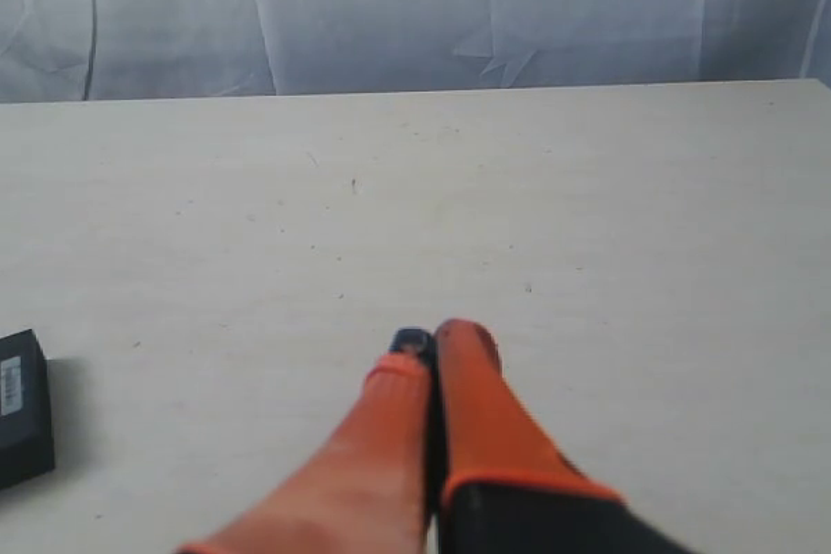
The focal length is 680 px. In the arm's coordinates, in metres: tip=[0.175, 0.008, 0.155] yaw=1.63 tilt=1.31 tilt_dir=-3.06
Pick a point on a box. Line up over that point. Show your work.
Box: at (21, 406)
Where the gripper would land: below the image
Offset right in the image ≈ -0.202 m
Offset up in the image ≈ 0.123 m
Image right, in the arm's axes = (cos(yaw), sin(yaw)) = (cos(1.63), sin(1.63)) = (-0.059, 0.998)
Image up, in the arm's axes = (-sin(yaw), cos(yaw)) = (-0.998, -0.059)
Move = offset right × image right + offset up × image up = -0.202 × (-0.059, 0.998) + 0.123 × (-0.998, -0.059) = (-0.111, -0.209) m
New position = tip + move = (0.175, 0.008) + (-0.111, -0.209) = (0.064, -0.201) m
Distance to move = √((-0.111)² + (-0.209)²) = 0.237 m
Already lined up (within 0.02 m)? 0.237 ≥ 0.02, so no
